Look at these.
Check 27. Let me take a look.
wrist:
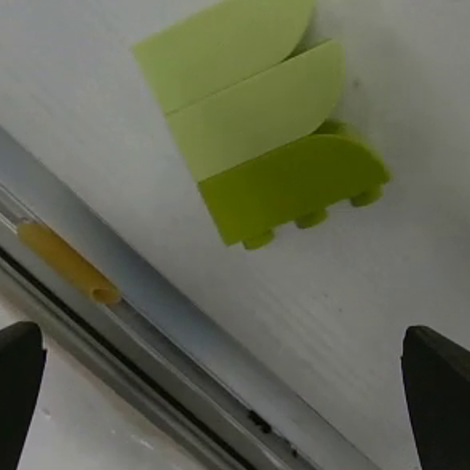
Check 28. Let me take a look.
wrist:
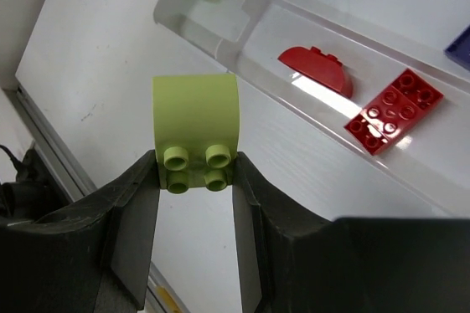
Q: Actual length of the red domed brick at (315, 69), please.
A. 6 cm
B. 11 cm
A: A
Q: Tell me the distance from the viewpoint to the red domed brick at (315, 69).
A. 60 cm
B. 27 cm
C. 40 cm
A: B
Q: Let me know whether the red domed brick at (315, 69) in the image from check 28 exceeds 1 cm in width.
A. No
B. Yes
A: B
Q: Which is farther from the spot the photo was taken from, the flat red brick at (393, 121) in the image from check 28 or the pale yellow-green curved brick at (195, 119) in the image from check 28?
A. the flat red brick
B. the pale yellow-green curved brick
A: A
